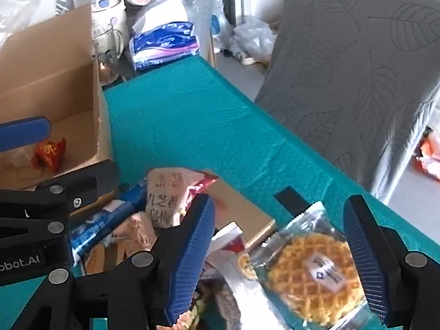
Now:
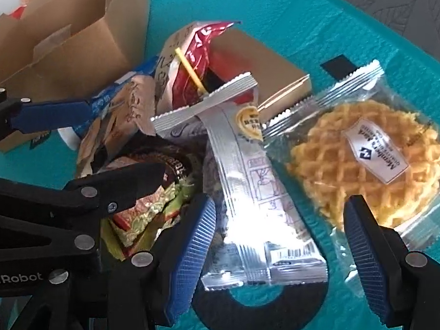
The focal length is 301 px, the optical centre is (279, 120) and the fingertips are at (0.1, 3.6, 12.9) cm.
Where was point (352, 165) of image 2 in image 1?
[312, 284]
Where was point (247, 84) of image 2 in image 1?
[235, 232]
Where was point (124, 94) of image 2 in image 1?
[127, 230]
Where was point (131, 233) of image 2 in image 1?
out of view
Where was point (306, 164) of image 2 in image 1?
[281, 284]
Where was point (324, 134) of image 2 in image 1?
[290, 263]
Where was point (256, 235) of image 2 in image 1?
out of view
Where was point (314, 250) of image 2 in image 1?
out of view
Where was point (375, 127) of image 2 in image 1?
[324, 257]
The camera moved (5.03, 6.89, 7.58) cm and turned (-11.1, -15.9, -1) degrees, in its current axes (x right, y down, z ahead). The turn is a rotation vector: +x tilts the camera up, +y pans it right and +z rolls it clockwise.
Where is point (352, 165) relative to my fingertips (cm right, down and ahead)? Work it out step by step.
In image 1: (312, 284)
Lens distortion: too large to triangulate
Estimated depth ≈ 15.4 cm
Right of the camera = (x - centre x) * depth / focal length = (352 - 279) * 15.4 / 301 = 3.7 cm
Down from the camera = (y - centre y) * depth / focal length = (165 - 120) * 15.4 / 301 = 2.3 cm
Offset = (right, down, depth) - fingertips = (3.7, 2.3, 15.4) - (0.1, 3.6, 12.9) = (3.6, -1.3, 2.5) cm
Between the fingers? no
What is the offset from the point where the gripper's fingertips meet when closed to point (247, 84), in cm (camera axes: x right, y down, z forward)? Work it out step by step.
In image 1: (235, 232)
Lens distortion: too large to triangulate
Estimated depth ≈ 18.0 cm
Right of the camera = (x - centre x) * depth / focal length = (247 - 279) * 18.0 / 301 = -1.9 cm
Down from the camera = (y - centre y) * depth / focal length = (84 - 120) * 18.0 / 301 = -2.2 cm
Offset = (right, down, depth) - fingertips = (-1.9, -2.2, 18.0) - (0.1, 3.6, 12.9) = (-2.0, -5.8, 5.1) cm
Between the fingers? no
